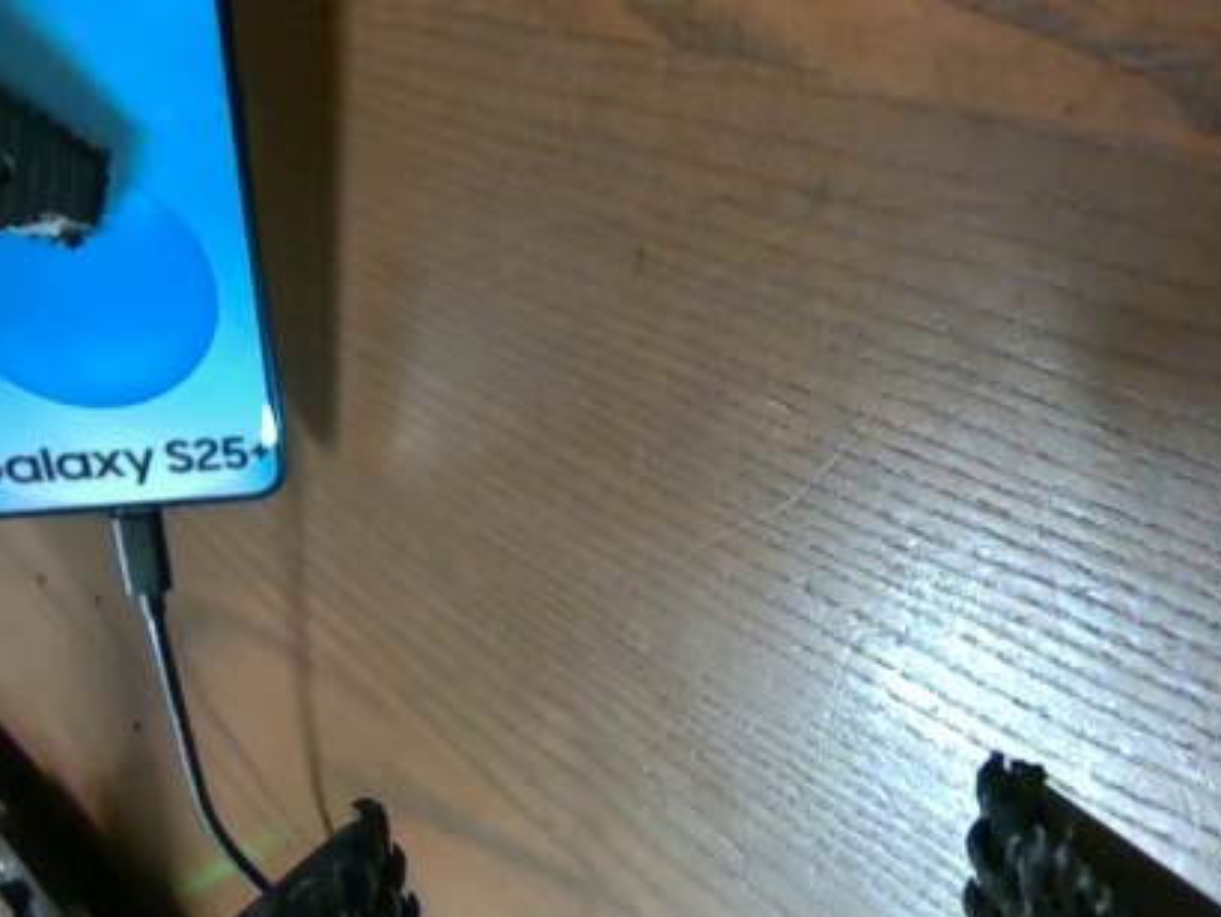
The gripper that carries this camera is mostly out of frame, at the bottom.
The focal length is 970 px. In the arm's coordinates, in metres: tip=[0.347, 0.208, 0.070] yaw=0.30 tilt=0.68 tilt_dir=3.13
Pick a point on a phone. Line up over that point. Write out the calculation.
Phone: pixel (87, 352)
Where the gripper would land: (963, 655)
Offset right in the picture ≈ -0.183 m
Offset up in the picture ≈ 0.044 m
Picture right, in the arm's axes = (cos(yaw), sin(yaw)) = (cos(0.30), sin(0.30)) = (0.955, 0.296)
Picture up, in the arm's axes = (-sin(yaw), cos(yaw)) = (-0.296, 0.955)
Move = offset right * picture right + offset up * picture up = -0.183 * (0.955, 0.296) + 0.044 * (-0.296, 0.955) = (-0.188, -0.012) m
Target = tip + move = (0.347, 0.208) + (-0.188, -0.012) = (0.159, 0.196) m
Distance to move = sqrt((-0.188)^2 + (-0.012)^2) = 0.188 m
Lined up to begin with (within 0.02 m)? 0.188 >= 0.02, so no
